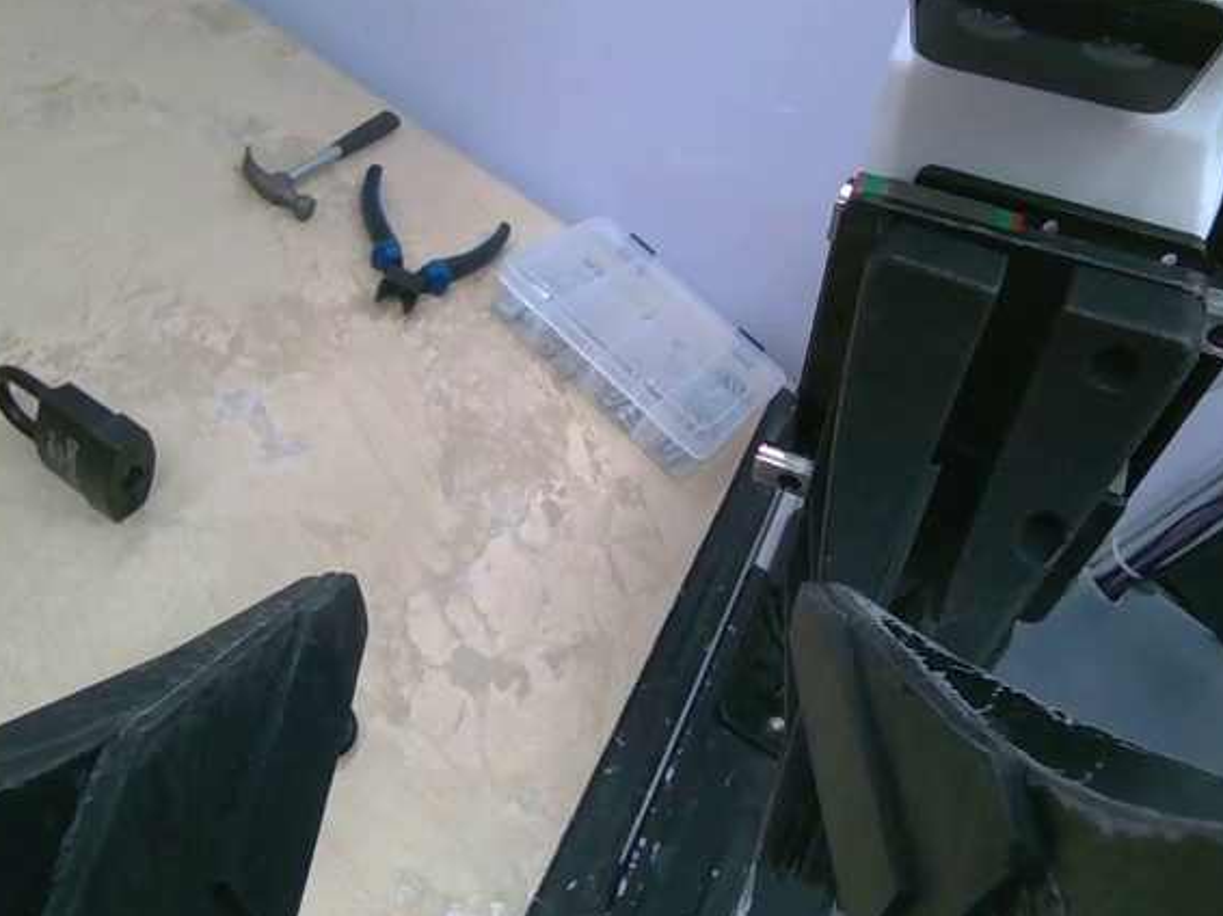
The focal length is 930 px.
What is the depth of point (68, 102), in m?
0.626
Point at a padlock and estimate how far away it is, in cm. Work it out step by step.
Pixel: (93, 441)
Edge pixels: (1, 368), (147, 493)
Size in the image = sqrt((147 - 1)^2 + (493 - 368)^2) = 192 px
Physical size ≈ 9.0 cm
Distance from the camera = focal length * physical size / size in the image = 930 * 9.0 / 192 = 43.6 cm
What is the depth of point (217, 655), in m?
0.104
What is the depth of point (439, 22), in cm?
78.1
